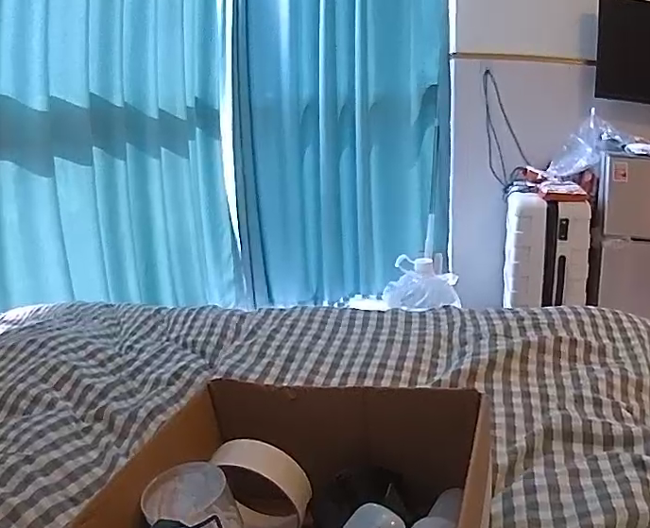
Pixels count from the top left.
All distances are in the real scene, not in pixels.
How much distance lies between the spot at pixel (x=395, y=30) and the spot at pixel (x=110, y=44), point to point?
1.249 meters.
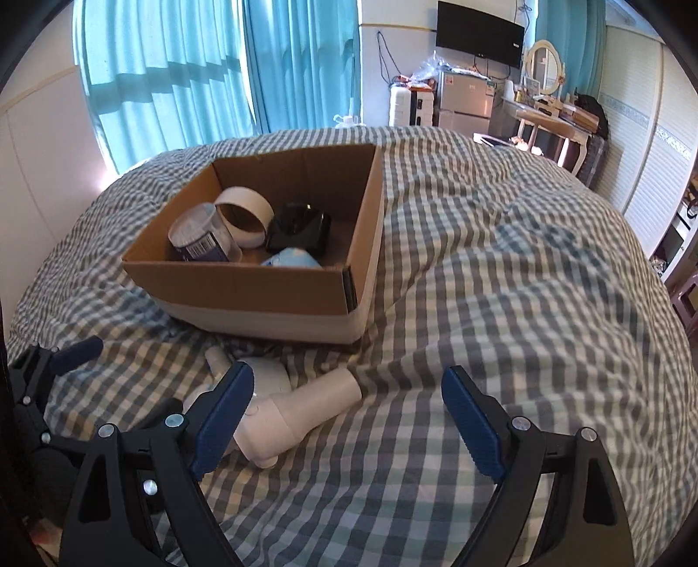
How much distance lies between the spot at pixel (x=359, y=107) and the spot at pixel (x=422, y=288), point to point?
2.227 meters.
